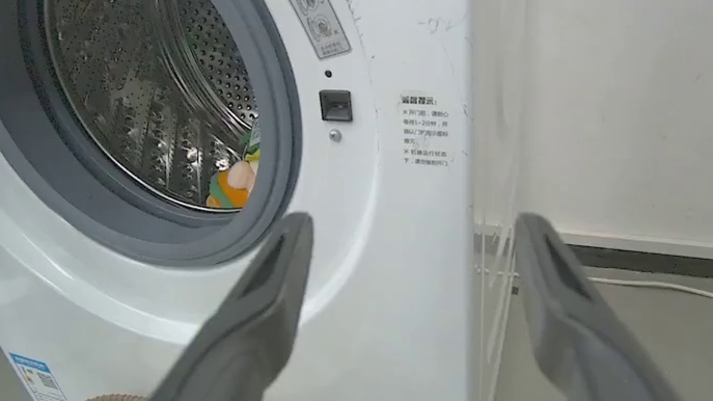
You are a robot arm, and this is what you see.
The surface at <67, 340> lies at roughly 609 millimetres from the camera.
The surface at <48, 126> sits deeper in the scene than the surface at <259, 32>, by 194 millimetres.
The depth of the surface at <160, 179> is 622 millimetres.
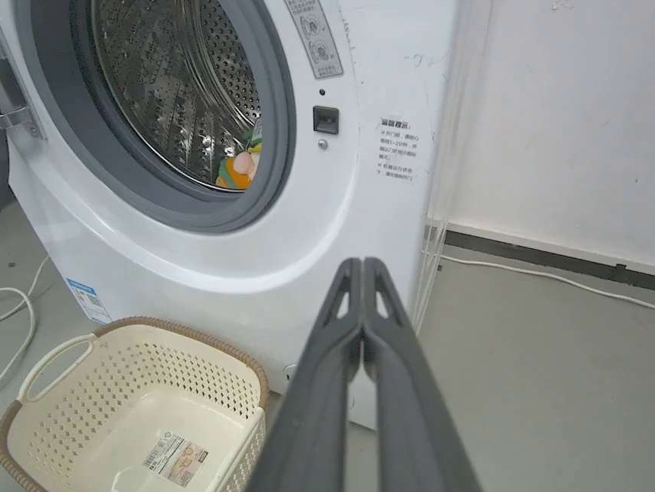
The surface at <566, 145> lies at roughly 695 millimetres from the camera.
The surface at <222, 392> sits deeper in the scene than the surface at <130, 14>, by 101 millimetres.
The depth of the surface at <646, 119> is 615 millimetres.
